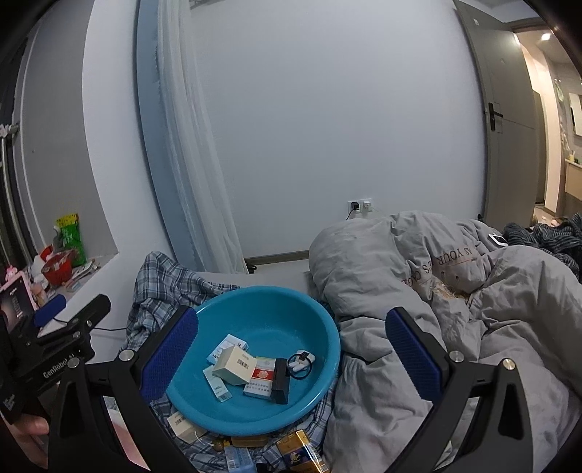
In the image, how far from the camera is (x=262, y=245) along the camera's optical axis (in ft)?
5.352

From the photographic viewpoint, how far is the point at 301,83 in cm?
112.1

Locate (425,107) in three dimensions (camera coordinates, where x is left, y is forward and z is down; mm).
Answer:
(-927, 1111, -925)

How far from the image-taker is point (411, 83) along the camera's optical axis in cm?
104.5

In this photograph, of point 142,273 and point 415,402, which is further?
point 142,273

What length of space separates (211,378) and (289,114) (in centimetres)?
136.7

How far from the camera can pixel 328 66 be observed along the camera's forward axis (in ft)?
3.468

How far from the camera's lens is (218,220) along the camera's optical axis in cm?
102.2

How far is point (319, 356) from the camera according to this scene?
386mm

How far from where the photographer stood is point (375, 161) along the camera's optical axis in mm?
1323

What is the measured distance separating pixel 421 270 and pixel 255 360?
0.400m

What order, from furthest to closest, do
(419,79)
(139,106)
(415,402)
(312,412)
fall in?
(419,79) > (139,106) > (312,412) > (415,402)

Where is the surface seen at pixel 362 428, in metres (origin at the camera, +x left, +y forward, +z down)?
(-0.096, 0.208, 0.246)

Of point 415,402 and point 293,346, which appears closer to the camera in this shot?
point 415,402

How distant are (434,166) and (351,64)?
90.5cm

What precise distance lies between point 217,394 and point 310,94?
147.7 centimetres

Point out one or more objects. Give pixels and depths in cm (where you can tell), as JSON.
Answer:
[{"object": "red-and-white pack", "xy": [260, 378], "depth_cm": 37.1}, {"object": "gold pack", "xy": [298, 451]}, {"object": "beige box", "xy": [234, 364], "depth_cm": 36.3}, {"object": "blue basin", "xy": [276, 290], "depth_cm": 50.4}, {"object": "black charger", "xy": [280, 374], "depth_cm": 33.3}, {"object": "phone", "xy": [498, 238]}]

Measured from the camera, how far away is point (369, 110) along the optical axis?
117.2cm
